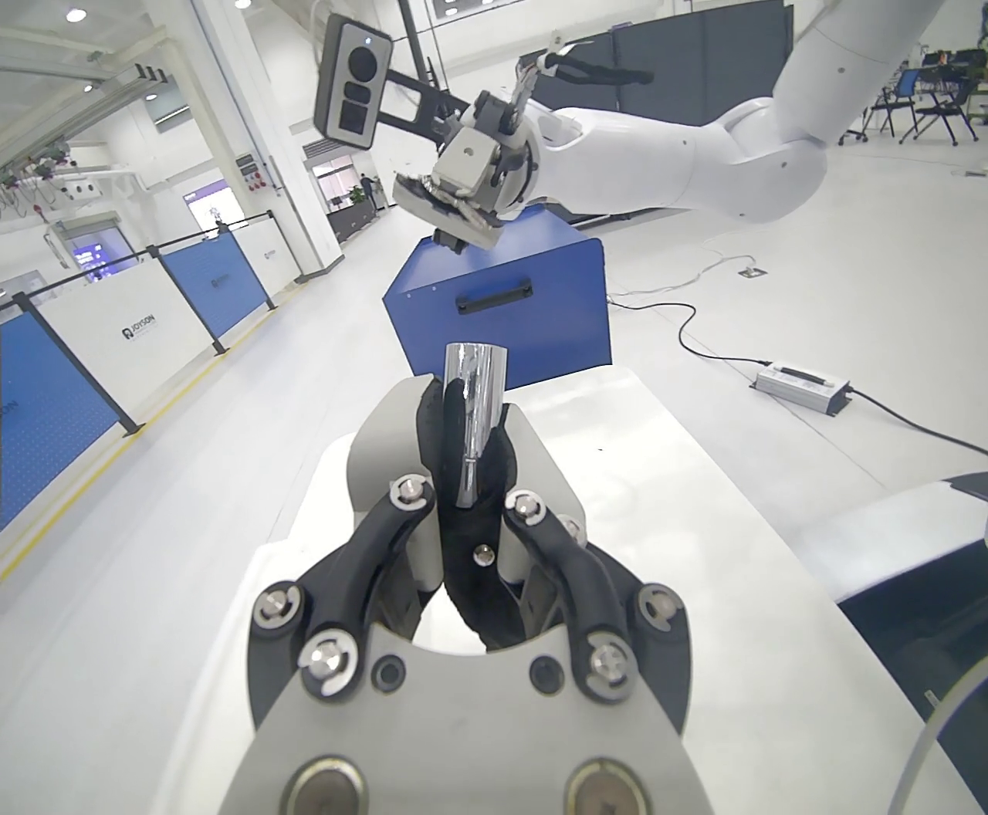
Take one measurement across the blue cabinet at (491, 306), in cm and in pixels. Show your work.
Physical size ≈ 39.9 cm
Edge pixels: (396, 332), (604, 276)
Apparent size = sqrt((604 - 396)^2 + (332 - 276)^2) = 215 px
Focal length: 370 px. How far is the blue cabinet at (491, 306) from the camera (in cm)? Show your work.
Depth = focal length * physical size / apparent size = 370 * 39.9 / 215 = 68.7 cm
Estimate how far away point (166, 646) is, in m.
1.16
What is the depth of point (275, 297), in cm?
568.1
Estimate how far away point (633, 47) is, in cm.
265.2
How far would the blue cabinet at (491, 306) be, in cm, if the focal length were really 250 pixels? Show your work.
Depth = focal length * physical size / apparent size = 250 * 39.9 / 215 = 46.4 cm
